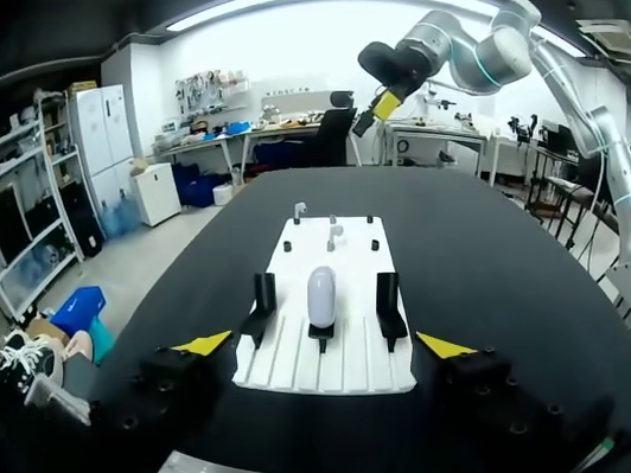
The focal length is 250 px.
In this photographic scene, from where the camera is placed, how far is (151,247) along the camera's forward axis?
2.02 m

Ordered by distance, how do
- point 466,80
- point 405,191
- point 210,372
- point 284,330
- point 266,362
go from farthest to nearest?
point 405,191 > point 466,80 > point 284,330 > point 266,362 > point 210,372

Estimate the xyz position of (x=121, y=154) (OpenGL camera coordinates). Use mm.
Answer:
(-2537, 1081, -2409)

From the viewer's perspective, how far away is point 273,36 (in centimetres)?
239.3

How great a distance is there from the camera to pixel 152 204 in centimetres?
230.7

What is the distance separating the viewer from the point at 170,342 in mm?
224

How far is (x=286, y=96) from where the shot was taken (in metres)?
2.72

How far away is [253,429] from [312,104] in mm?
3104

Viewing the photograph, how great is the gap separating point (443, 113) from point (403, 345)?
291.2cm

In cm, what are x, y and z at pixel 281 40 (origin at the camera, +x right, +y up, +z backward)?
(-45.6, 246.2, -241.9)

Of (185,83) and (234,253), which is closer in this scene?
(234,253)

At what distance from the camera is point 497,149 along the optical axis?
2262mm

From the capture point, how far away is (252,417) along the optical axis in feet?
0.51

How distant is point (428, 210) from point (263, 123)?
285.9 cm

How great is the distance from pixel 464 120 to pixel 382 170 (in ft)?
6.81

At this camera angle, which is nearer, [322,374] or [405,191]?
[322,374]

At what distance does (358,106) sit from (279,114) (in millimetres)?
971

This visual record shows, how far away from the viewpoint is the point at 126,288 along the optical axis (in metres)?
1.50

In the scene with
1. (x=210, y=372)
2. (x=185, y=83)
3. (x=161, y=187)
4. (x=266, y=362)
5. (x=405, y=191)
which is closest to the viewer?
(x=210, y=372)

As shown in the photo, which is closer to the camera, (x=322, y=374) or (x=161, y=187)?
(x=322, y=374)

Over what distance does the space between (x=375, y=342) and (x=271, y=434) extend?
0.12 m

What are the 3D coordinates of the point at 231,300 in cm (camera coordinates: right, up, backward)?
(-10.0, -7.5, -28.0)

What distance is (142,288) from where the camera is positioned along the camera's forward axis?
148.9cm
